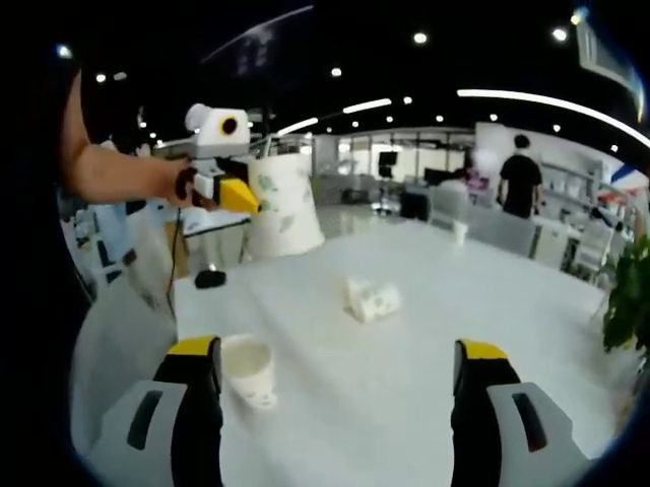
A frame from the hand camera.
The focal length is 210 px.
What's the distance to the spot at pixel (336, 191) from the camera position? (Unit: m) 5.69
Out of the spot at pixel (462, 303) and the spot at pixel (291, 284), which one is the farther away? spot at pixel (291, 284)
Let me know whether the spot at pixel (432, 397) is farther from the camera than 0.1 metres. yes
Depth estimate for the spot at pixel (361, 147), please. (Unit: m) 5.65
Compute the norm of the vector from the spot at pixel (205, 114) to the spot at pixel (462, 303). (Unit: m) 0.61
